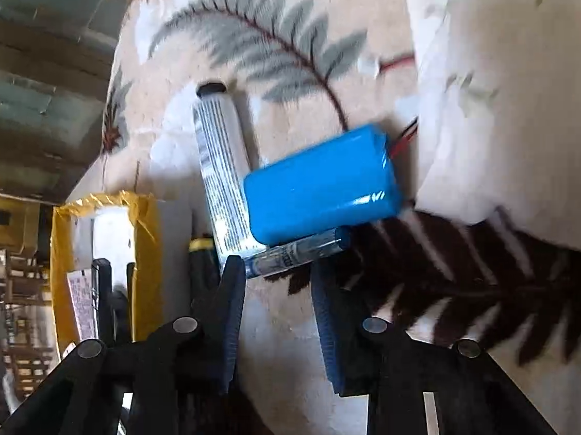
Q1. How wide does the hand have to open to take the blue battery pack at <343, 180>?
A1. Around 3.2 centimetres, I'd say.

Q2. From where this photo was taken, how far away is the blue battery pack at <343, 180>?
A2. Somewhere near 11.2 centimetres.

